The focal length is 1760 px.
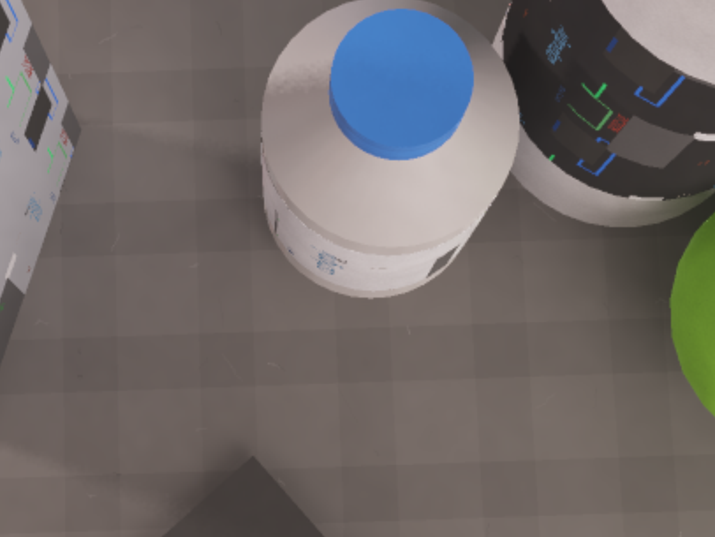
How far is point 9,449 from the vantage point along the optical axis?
0.477m

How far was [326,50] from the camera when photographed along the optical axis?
1.290ft

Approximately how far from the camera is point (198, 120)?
1.618 ft

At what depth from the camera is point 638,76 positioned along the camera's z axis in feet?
1.187

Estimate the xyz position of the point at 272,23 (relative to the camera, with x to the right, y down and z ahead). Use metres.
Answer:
(-0.024, -0.070, 0.499)

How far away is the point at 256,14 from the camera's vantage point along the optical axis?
1.636 feet

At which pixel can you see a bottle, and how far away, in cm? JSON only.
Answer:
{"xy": [384, 143], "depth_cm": 36.7}

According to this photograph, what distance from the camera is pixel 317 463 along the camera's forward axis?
1.577 ft

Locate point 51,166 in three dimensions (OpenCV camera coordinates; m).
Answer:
(-0.081, -0.027, 0.464)

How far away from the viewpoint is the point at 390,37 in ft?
1.216

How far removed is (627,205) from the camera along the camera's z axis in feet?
1.520
